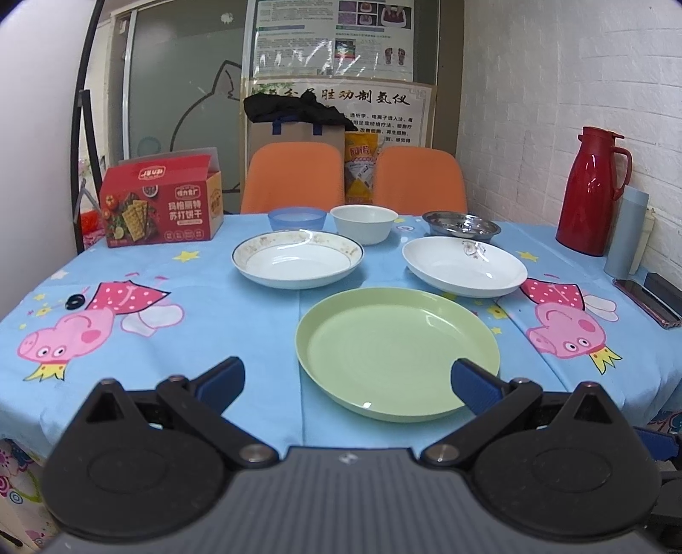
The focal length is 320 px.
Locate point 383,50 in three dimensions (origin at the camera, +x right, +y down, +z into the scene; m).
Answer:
(0.148, -1.120, 1.220)

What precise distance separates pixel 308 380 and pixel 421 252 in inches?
11.14

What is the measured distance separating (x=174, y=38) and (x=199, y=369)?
177.6 centimetres

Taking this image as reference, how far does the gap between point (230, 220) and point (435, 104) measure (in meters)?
1.248

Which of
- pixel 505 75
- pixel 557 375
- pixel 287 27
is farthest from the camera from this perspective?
pixel 287 27

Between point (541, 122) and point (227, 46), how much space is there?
143.4 cm

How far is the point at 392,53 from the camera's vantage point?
1227mm

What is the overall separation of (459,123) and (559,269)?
4.000ft

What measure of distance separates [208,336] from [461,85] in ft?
5.314

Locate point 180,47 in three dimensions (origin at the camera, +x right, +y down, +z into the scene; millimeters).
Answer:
(-891, -1216, 1109)

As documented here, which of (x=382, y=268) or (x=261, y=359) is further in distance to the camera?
(x=382, y=268)

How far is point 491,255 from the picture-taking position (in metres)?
0.456

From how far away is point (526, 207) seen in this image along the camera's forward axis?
940mm

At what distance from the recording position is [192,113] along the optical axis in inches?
51.14

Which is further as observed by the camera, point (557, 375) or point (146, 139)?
point (146, 139)

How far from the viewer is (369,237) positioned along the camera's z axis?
49.8 centimetres

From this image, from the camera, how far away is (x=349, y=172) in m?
1.381

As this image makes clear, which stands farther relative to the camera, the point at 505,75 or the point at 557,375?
the point at 505,75

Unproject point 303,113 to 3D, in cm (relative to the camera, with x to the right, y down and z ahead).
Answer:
(-20.8, -71.3, 118.5)

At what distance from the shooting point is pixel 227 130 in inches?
53.72

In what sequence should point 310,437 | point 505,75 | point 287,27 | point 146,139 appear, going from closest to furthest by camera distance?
1. point 310,437
2. point 505,75
3. point 287,27
4. point 146,139

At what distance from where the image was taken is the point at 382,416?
0.197 metres

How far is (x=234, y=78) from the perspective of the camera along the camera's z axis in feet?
4.083
